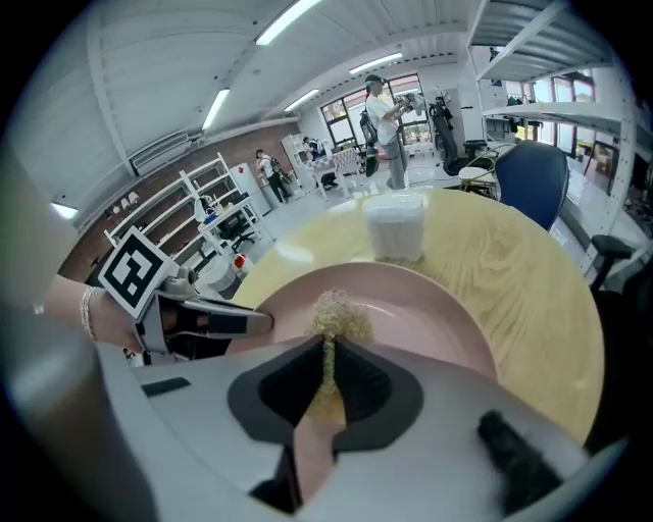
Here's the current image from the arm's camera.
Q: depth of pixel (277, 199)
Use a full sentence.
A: In camera coordinates, pixel (277, 199) has a depth of 433.9 cm.
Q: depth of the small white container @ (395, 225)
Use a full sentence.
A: In camera coordinates, the small white container @ (395, 225) has a depth of 16.0 cm.
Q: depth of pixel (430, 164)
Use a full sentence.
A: In camera coordinates, pixel (430, 164) has a depth of 298.6 cm.
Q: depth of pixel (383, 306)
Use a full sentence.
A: In camera coordinates, pixel (383, 306) has a depth of 14.2 cm.
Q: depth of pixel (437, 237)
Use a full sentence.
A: In camera coordinates, pixel (437, 237) has a depth of 21.0 cm.
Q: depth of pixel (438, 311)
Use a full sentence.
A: In camera coordinates, pixel (438, 311) has a depth of 11.8 cm.
